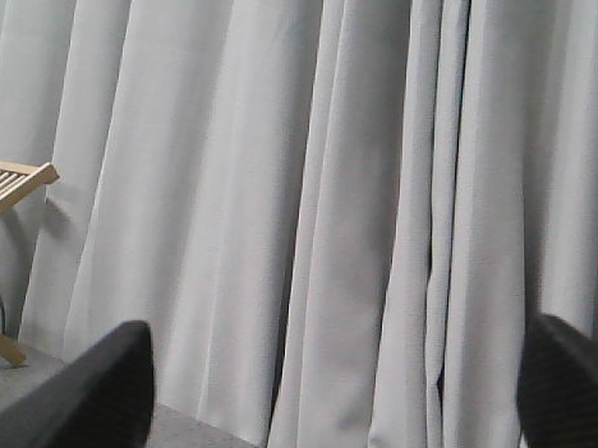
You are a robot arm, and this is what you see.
From where the picture was taken, pixel (x=589, y=356) is about 0.094 meters away.
From where the picture was taken, pixel (x=398, y=377) is about 0.599 meters away.
From where the picture was taken, pixel (x=99, y=391) is about 0.091 meters away.
From where the picture was taken, pixel (x=38, y=84) is about 0.982 meters away.
From where the picture was taken, pixel (x=565, y=439) is about 0.096 meters away.
